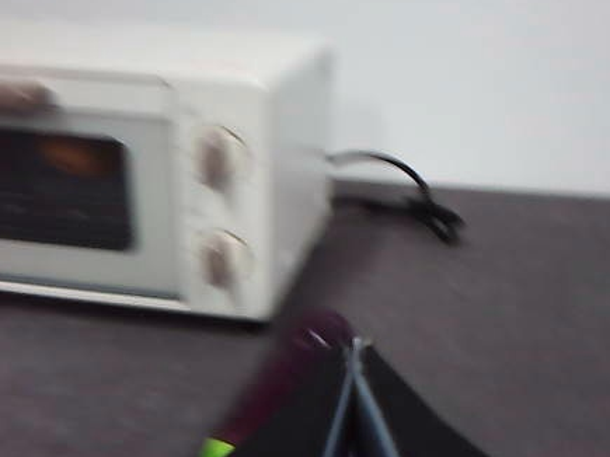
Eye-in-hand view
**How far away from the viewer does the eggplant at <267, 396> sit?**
383 mm

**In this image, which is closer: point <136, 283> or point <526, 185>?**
Point <136, 283>

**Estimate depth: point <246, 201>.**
431 mm

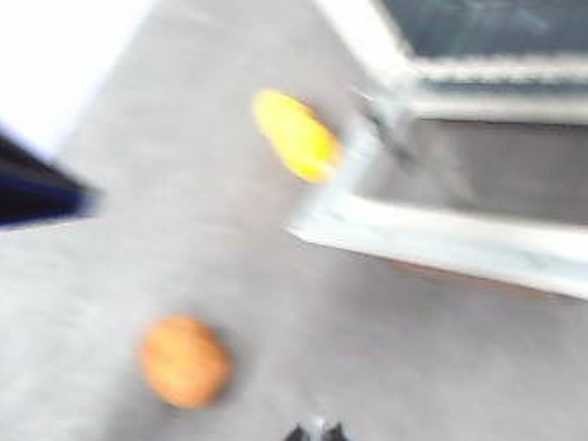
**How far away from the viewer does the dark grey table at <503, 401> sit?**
489 mm

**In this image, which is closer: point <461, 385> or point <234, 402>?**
Point <461, 385>

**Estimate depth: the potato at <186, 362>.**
599 mm

